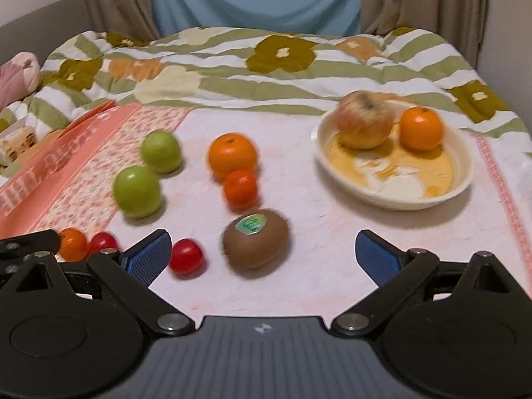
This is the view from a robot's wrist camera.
(1) Measuring x from the photo's centre, increasing to the right, is the red-yellow apple @ [365, 120]'s horizontal error positive or negative?
(1) positive (2) negative
Solution: 1
(2) A tray lid slides in from the camera's right side. Which is hidden first: the kiwi @ [256, 239] or the red-yellow apple @ [365, 120]?
(1) the red-yellow apple (2) the kiwi
Solution: 1
(3) The small orange @ [72, 243] sits toward which compass direction, east or west, if this photo was taken with the camera level and looking north?
(1) east (2) west
Solution: 2
